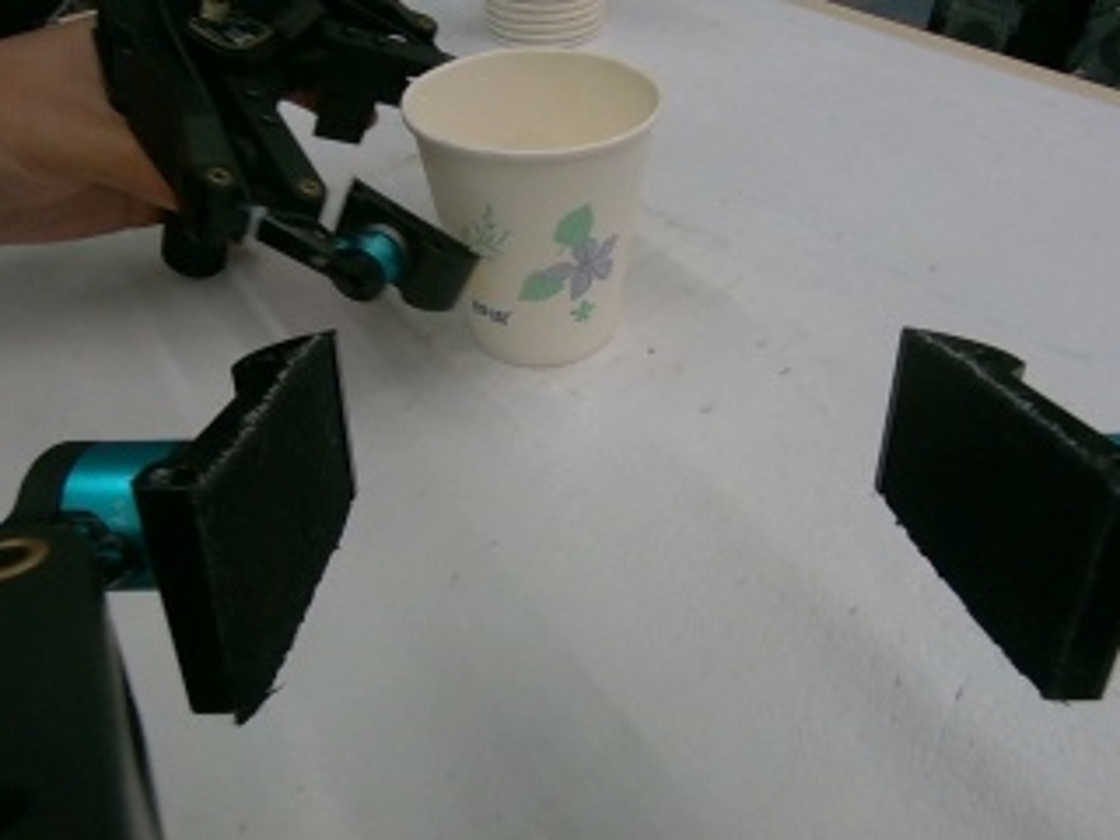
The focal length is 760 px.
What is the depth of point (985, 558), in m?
0.09
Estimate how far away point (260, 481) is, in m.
0.08
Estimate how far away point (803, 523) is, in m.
0.21
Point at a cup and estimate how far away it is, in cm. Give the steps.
Pixel: (526, 117)
Opposite edges: (486, 351), (540, 51)
Apparent size = sqrt((540 - 486)**2 + (351 - 51)**2) = 305 px
Real size ~ 9.5 cm
Distance = focal length * real size / apparent size = 760 * 9.5 / 305 = 23.7 cm
